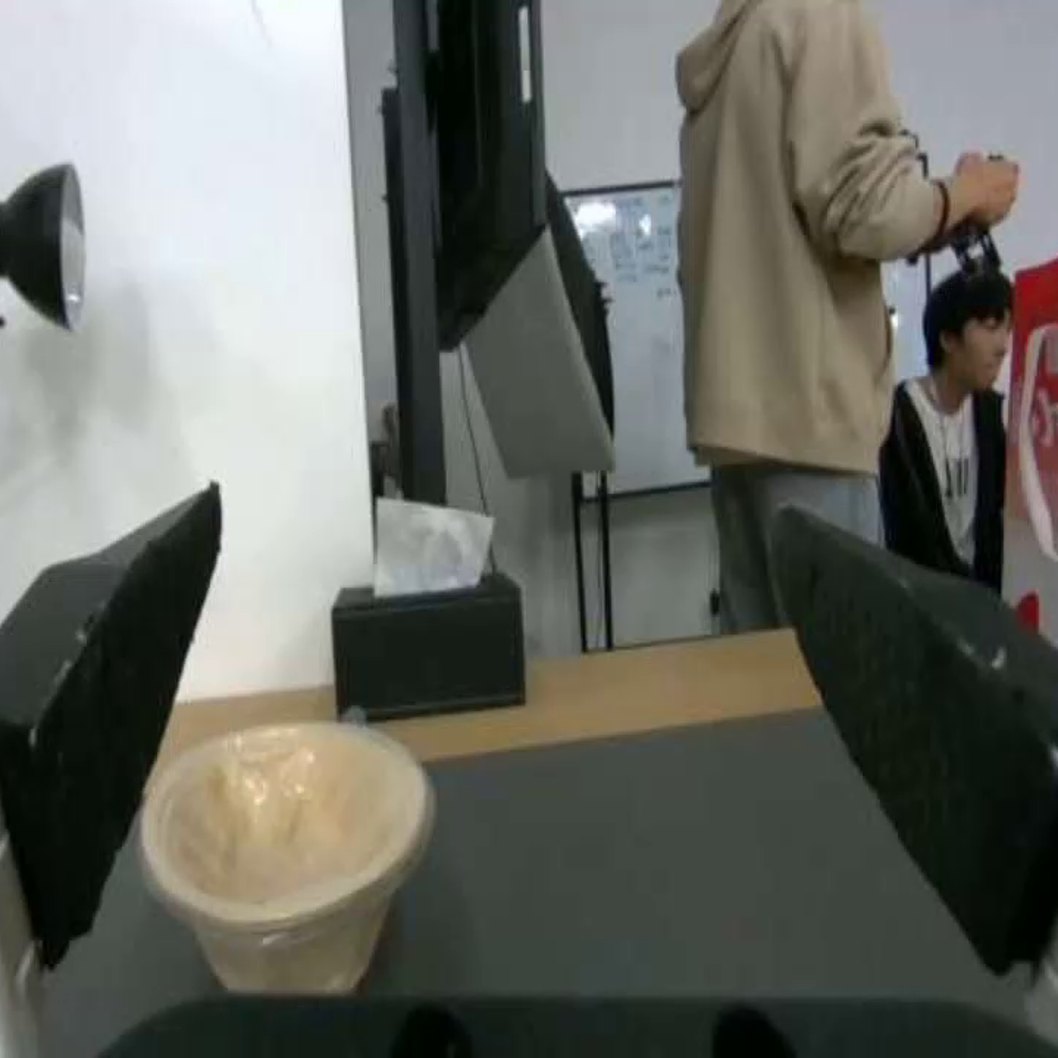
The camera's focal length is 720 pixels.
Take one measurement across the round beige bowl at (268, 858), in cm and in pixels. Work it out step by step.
True size ≈ 13.8 cm
Edges: (144, 858), (418, 858)
Apparent size = 418 − 144 = 274 px
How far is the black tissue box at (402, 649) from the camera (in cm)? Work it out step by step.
True size ≈ 19.5 cm
Edges: (333, 657), (522, 638)
Apparent size = √((522 − 333)² + (657 − 638)²) = 190 px
Distance from the camera = focal length × true size / apparent size = 720 × 19.5 / 190 = 73.9 cm
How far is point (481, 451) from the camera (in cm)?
303.1
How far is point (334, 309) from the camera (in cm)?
88.1
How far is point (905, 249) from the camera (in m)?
1.154
